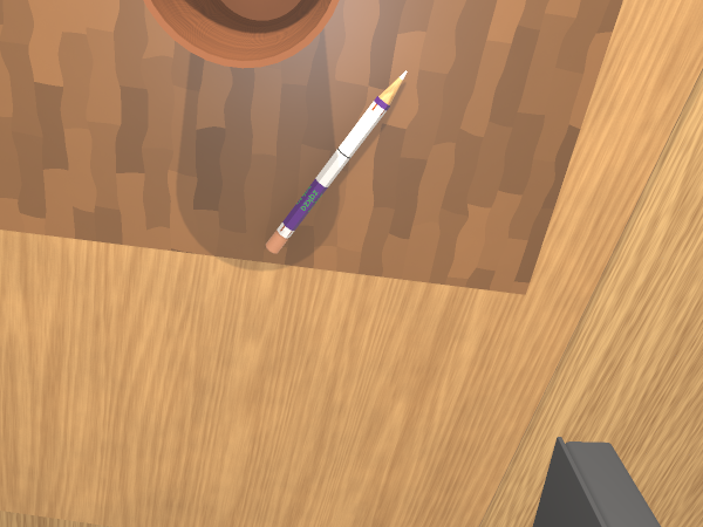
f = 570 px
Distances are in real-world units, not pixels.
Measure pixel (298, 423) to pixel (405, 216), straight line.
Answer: ~19.2 centimeters
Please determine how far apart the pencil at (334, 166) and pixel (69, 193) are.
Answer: ~17.3 centimeters
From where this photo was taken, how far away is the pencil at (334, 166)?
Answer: ~35.3 centimeters
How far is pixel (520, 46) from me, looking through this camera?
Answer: ~33.7 centimeters
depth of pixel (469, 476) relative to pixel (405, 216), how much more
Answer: ~10.4 centimeters
